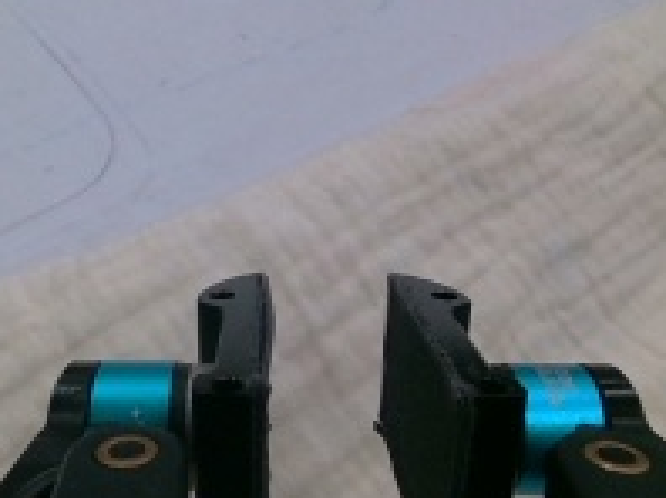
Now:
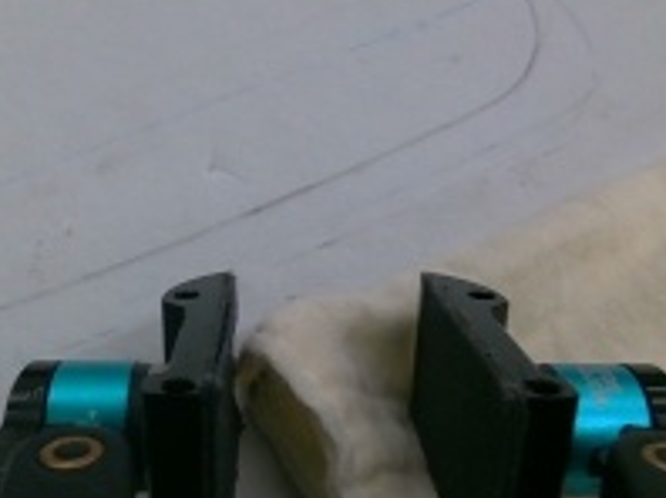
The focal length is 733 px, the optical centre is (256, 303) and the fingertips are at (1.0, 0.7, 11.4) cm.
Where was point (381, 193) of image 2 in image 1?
out of view
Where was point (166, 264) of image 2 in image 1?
out of view
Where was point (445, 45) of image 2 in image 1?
[43, 160]
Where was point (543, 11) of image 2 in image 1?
[119, 133]
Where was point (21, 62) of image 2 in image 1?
out of view
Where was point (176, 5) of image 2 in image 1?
out of view
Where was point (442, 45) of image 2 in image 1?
[40, 160]
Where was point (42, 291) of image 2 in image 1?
out of view
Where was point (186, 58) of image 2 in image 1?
out of view
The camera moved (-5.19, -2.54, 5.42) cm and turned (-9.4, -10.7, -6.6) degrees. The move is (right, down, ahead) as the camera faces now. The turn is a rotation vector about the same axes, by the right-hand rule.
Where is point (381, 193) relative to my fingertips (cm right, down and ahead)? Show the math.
Same point in image 1: out of view, so can't triangulate
Depth ≈ 12.9 cm
Right of the camera = (x - centre x) * depth / focal length = (381 - 256) * 12.9 / 733 = 2.2 cm
Down from the camera = (y - centre y) * depth / focal length = (193 - 303) * 12.9 / 733 = -1.9 cm
From the fingertips = (right, down, depth) - fingertips = (2.2, -1.9, 12.9) - (1.0, 0.7, 11.4) = (1.2, -2.6, 1.5) cm
Between the fingers? no
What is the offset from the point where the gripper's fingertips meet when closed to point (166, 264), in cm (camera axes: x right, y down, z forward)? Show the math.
Same point in image 1: out of view, so can't triangulate
Depth ≈ 12.2 cm
Right of the camera = (x - centre x) * depth / focal length = (166 - 256) * 12.2 / 733 = -1.5 cm
Down from the camera = (y - centre y) * depth / focal length = (264 - 303) * 12.2 / 733 = -0.6 cm
From the fingertips = (right, down, depth) - fingertips = (-1.5, -0.6, 12.2) - (1.0, 0.7, 11.4) = (-2.5, -1.3, 0.8) cm
Between the fingers? maybe
